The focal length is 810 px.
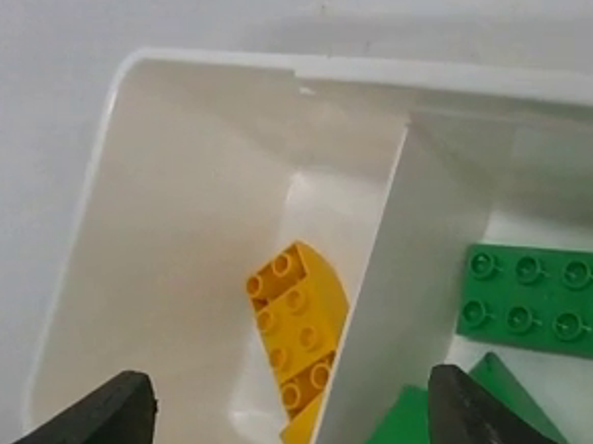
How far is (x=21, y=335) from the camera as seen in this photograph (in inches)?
17.77

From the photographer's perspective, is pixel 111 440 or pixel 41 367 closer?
pixel 111 440

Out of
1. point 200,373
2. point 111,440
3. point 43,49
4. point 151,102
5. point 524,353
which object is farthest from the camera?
point 43,49

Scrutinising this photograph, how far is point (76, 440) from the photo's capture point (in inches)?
4.15

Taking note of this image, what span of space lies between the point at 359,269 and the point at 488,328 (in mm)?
69

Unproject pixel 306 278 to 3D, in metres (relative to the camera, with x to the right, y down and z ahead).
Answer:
(0.004, 0.021, 0.301)

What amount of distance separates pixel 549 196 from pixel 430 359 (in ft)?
0.214

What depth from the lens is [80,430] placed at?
0.110 metres

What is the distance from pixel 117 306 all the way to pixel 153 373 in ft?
0.108

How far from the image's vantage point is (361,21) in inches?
13.44

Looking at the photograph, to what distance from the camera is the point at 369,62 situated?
0.696 feet

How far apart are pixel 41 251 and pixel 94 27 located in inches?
5.14

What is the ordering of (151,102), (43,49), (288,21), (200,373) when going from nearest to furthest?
(151,102) < (200,373) < (288,21) < (43,49)

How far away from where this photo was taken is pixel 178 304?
313 mm

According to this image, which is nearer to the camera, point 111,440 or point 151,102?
point 111,440

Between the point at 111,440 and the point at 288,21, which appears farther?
the point at 288,21

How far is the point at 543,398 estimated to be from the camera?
0.825 feet

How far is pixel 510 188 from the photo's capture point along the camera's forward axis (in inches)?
10.39

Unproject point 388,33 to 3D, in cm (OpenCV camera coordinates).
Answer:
(3.7, -7.6, 33.1)

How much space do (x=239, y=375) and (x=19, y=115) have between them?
255mm

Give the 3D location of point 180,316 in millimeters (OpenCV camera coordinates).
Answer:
(-45, 37, 315)

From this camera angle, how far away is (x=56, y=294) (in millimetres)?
280

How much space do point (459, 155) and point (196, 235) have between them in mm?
113
